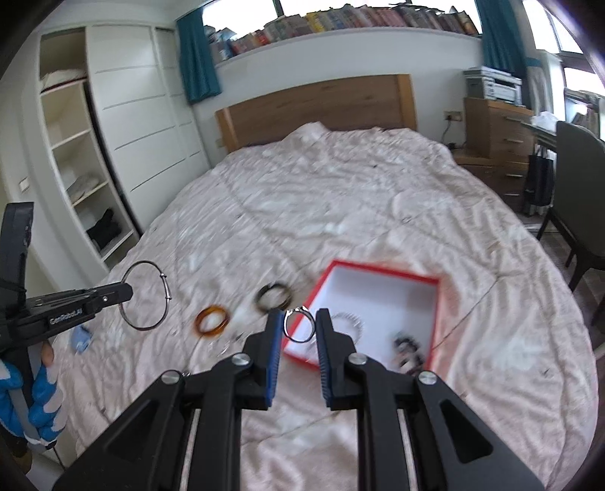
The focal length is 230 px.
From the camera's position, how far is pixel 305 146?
122.6cm

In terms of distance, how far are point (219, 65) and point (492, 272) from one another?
2.191 metres

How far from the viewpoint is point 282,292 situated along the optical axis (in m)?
0.449

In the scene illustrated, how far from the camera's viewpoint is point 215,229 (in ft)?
2.476

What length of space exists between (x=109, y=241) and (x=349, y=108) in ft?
6.184

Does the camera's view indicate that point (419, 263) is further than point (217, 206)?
No

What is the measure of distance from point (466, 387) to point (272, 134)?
1.887 metres

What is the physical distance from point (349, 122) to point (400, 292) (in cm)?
152.6

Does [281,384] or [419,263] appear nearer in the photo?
[281,384]

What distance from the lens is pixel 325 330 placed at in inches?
3.85

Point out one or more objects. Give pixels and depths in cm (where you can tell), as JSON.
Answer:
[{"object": "amber bangle", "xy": [212, 321]}, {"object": "red box", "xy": [321, 281], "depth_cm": 40.5}, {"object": "rumpled pale quilt", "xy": [340, 196], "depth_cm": 74.7}, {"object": "wooden dresser", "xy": [499, 125]}, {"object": "white wardrobe", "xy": [132, 132], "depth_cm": 106.7}, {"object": "beaded bracelet", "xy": [352, 318]}]

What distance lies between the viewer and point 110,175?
39.91 inches

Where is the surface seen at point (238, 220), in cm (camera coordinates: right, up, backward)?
(-20.8, 11.6, -76.1)

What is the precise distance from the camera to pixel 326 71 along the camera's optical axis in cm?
132.2

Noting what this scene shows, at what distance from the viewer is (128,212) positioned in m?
1.177

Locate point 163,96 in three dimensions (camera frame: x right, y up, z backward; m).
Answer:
(-1.056, 1.227, -1.256)

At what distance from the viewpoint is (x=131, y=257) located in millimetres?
815

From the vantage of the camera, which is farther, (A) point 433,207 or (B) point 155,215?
(B) point 155,215
